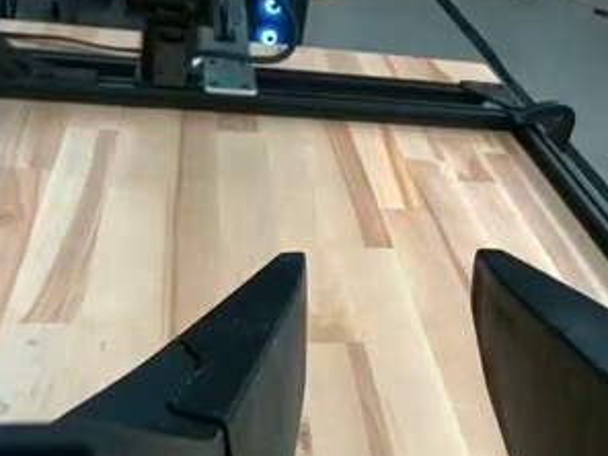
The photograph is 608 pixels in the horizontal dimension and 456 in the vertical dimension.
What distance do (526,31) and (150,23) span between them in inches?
139.99

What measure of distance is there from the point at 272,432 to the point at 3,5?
1837 mm

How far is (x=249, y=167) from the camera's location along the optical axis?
584 millimetres

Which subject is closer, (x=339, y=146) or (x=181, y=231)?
(x=181, y=231)

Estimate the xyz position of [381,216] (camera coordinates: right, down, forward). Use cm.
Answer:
(6.4, -1.0, 55.4)

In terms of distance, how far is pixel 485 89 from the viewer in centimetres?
74.6

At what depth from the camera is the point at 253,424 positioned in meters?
0.069

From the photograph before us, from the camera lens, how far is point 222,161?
1.928 ft

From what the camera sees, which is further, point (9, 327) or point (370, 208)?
point (370, 208)

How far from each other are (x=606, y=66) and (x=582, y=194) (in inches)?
129.75

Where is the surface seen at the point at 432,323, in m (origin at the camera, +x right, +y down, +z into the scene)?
(0.088, 0.065, 0.462)

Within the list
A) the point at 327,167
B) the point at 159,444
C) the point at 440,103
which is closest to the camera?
the point at 159,444

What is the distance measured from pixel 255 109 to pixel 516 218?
27.1cm

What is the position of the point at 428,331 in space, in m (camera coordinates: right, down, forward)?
(0.084, 0.069, 0.454)

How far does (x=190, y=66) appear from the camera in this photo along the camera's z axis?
645 millimetres

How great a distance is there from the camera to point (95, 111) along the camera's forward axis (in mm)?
626

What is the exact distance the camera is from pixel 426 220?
0.558m

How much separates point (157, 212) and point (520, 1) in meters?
4.243

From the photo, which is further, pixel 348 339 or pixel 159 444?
pixel 348 339

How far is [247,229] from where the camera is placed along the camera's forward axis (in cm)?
51.6

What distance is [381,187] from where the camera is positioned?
589mm

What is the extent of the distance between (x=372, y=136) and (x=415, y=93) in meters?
0.102

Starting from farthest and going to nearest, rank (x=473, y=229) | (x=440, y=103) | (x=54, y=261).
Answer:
(x=440, y=103) > (x=473, y=229) > (x=54, y=261)
